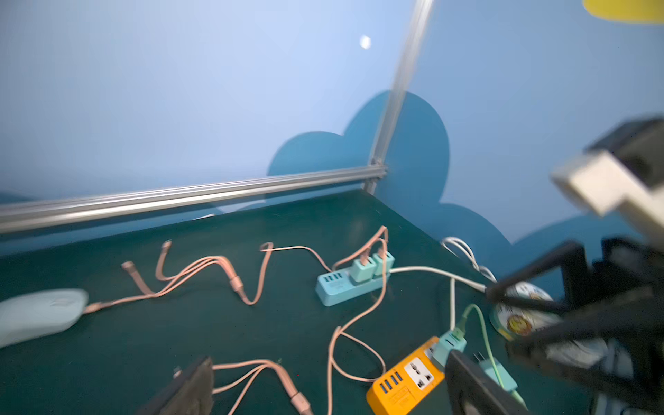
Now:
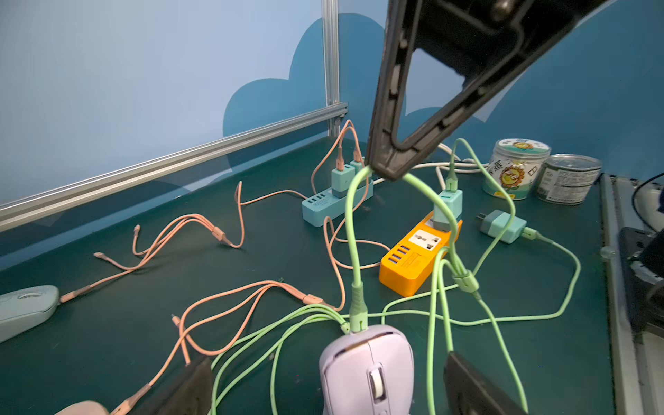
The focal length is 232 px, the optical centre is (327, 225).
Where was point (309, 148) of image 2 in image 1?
[341, 199]
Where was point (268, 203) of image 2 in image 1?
[288, 256]
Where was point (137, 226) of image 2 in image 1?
[168, 242]
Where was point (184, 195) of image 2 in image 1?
[217, 216]
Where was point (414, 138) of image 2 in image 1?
moved
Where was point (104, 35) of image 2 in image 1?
[196, 76]
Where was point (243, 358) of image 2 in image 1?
out of view
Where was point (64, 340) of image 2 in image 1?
[80, 356]
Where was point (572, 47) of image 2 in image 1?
[614, 221]
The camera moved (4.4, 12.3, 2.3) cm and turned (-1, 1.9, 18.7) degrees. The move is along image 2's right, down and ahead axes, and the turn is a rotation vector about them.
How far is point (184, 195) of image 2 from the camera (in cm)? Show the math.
Match in image 1: (217, 216)
Lens distortion: small
With the camera's turn undone = (217, 216) rotated by (1, -1.9, -18.7) degrees = (210, 249)
Shift in y = 249 - 195 = 54 px
Pixels from centre = 249 - 225 = 24 px
Depth = (focal length × move down - pixels from centre × move ahead) / shift = (232 × 12.3 - 24 × 2.3) / 54 = (2853.6 - 55.2) / 54 = 2798.4 / 54 = 51.8 cm
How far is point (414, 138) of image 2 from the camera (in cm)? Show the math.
Match in image 1: it moved, so can't triangulate
Estimated depth ≈ 9.9 cm
